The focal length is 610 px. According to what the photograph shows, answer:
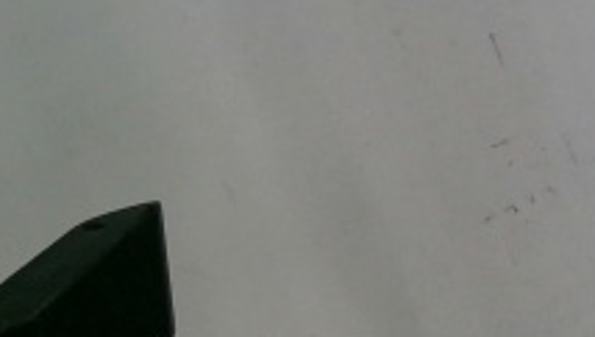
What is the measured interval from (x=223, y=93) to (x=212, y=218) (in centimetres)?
5.0

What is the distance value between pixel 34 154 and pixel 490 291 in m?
0.189

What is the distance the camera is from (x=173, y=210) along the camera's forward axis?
24.8 centimetres

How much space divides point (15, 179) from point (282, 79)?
0.364 feet

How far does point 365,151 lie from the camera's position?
0.246m

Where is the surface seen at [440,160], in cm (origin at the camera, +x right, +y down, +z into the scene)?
(5.9, -0.3, 24.4)

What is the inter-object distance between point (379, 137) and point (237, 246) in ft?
0.235

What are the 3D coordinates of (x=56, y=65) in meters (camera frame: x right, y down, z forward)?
(-0.093, -0.040, 0.254)

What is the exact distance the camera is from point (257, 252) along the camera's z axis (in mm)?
245

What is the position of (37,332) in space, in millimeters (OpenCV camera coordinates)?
(-27, 18, 68)

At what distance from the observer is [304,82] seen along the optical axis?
249 millimetres

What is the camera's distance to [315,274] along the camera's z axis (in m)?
0.243

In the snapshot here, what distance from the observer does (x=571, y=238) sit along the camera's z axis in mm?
238

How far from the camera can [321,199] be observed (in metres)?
0.245

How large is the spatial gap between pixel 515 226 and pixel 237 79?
128 millimetres

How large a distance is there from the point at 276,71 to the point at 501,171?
0.101m

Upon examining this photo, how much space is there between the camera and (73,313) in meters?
0.075

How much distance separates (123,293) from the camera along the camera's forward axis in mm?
86
